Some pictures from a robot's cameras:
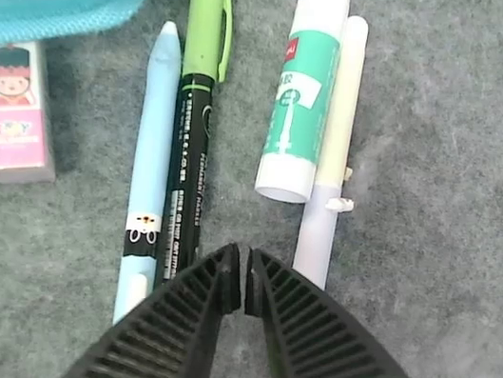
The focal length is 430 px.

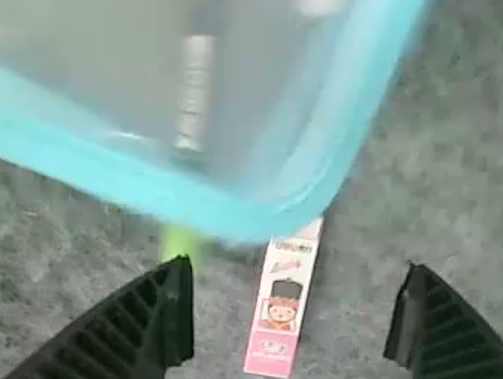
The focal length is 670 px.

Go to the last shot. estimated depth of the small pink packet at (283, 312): 22.4 cm
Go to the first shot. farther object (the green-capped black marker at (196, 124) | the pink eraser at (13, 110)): The green-capped black marker
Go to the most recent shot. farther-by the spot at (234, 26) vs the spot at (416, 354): 10.3 cm
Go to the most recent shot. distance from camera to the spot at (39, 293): 23.8 cm
